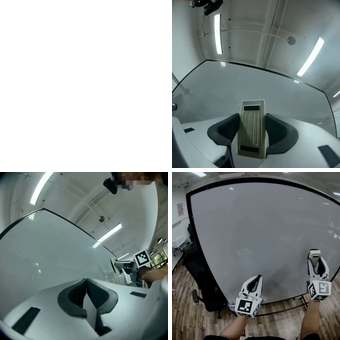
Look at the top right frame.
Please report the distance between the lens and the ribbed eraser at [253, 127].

About 7.6 cm.

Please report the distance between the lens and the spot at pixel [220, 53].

About 144.4 cm.

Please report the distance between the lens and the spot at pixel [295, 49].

About 154.4 cm.

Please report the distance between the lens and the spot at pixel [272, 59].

About 195.5 cm.

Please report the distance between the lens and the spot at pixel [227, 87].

About 23.0 cm.

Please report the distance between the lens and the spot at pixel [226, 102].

About 18.5 cm.

